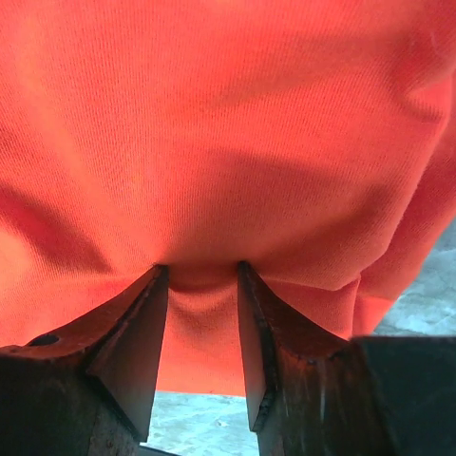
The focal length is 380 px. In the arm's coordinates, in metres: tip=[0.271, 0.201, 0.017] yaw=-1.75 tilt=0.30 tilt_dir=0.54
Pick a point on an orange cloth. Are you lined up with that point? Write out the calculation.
Orange cloth: pixel (91, 142)
Going straight down, the gripper lands at: (201, 272)
Offset right in the image: about -0.030 m
Offset up in the image: about 0.058 m
Image right, in the arm's axes = (cos(yaw), sin(yaw)) = (cos(-1.75), sin(-1.75)) = (-0.178, -0.984)
Image up, in the arm's axes = (-sin(yaw), cos(yaw)) = (0.984, -0.178)
Move = offset right * image right + offset up * image up = -0.030 * (-0.178, -0.984) + 0.058 * (0.984, -0.178) = (0.062, 0.019) m
New position = tip + move = (0.271, 0.201) + (0.062, 0.019) = (0.333, 0.220) m
Length of the move = sqrt(0.062^2 + 0.019^2) = 0.065 m
Lined up (within 0.02 m)? 0.065 >= 0.02, so no
